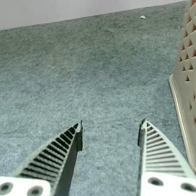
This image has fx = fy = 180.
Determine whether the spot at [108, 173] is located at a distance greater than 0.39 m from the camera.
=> nope
